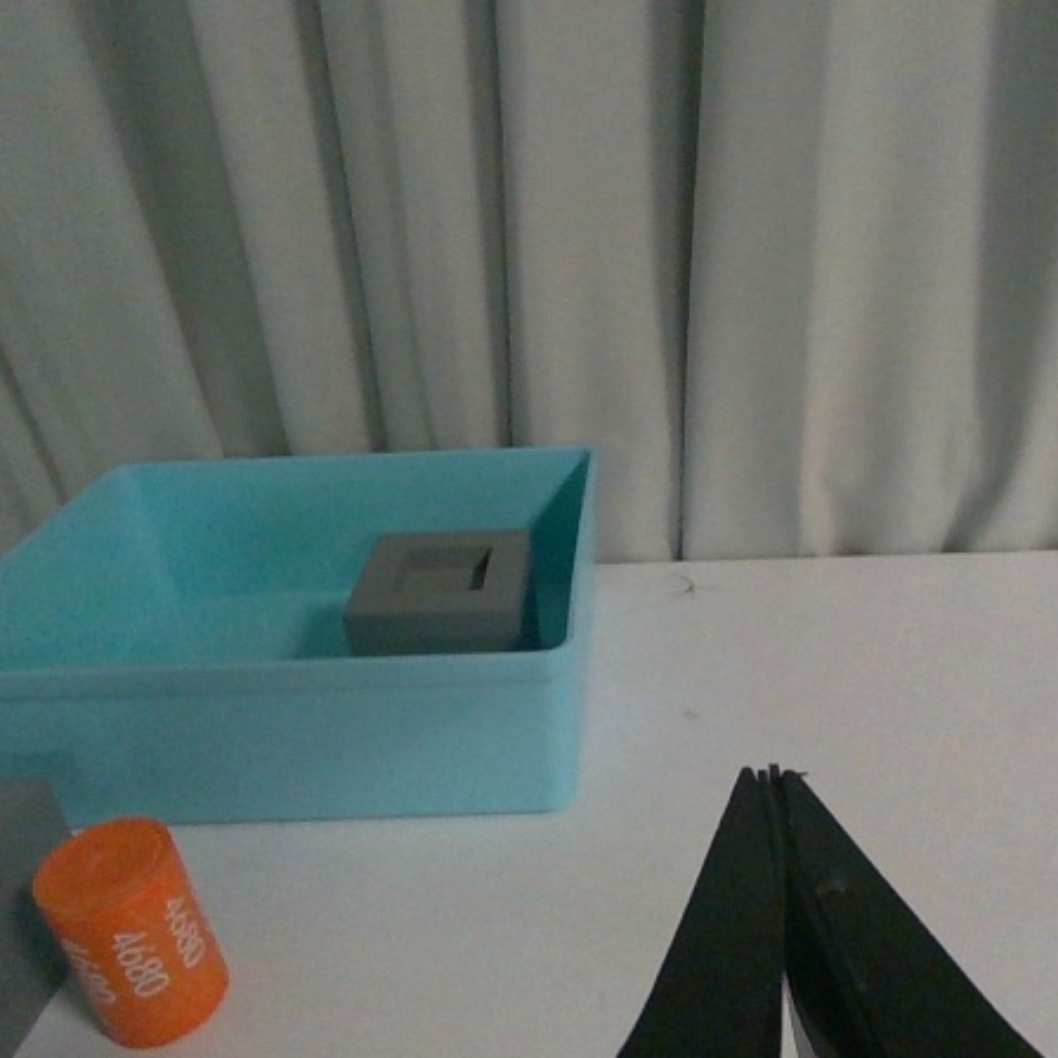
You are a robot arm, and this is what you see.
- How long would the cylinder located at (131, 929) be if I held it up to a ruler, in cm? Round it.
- That's around 9 cm.
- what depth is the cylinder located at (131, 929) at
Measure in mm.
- Looks like 333 mm.
